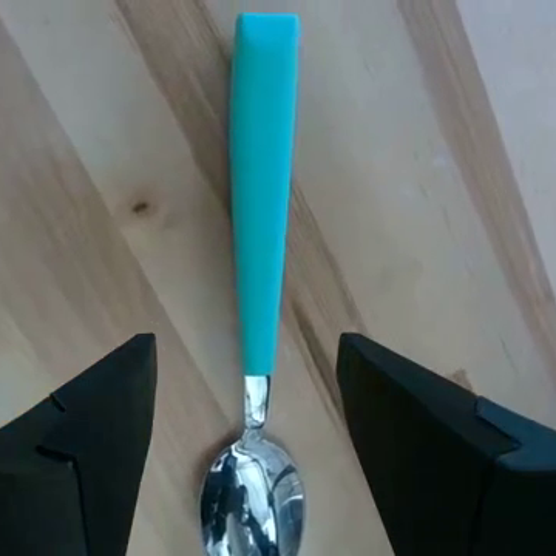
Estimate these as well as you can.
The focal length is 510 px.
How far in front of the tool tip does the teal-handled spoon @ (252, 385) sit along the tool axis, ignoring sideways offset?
About 2.1 in.

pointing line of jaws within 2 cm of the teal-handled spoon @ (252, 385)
no

